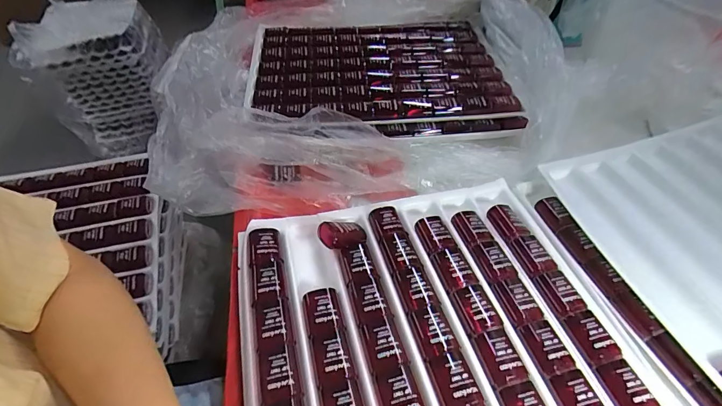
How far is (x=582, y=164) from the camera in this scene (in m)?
0.486

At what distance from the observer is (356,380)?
295 millimetres

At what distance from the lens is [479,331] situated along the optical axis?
0.323 metres

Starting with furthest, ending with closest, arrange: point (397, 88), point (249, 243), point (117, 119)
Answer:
point (117, 119)
point (397, 88)
point (249, 243)

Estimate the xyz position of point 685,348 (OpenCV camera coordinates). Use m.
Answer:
(0.281, 0.126, 0.340)

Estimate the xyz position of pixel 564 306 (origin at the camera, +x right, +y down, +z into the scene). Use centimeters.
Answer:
(17.9, 9.1, 34.5)

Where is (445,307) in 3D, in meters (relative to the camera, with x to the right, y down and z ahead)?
(0.073, 0.090, 0.338)

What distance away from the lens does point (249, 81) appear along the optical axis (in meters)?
0.605

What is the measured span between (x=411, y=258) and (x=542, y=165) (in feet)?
0.742

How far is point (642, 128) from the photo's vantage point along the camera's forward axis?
2.025ft

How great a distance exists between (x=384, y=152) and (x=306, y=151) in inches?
3.90

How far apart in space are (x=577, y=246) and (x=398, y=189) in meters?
0.205

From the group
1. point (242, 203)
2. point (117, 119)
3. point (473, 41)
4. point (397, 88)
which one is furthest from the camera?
point (117, 119)

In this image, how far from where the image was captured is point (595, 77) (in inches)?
20.72

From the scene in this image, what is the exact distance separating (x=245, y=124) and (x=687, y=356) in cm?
48.0

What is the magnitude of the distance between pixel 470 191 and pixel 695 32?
1.255ft

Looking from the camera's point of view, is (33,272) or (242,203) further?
(242,203)

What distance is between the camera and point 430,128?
54.7 cm

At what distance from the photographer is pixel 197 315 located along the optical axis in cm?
68.8

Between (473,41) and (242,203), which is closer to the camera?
(242,203)

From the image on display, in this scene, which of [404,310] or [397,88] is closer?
[404,310]

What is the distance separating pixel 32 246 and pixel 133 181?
37.7cm

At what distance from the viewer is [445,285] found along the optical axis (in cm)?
35.7
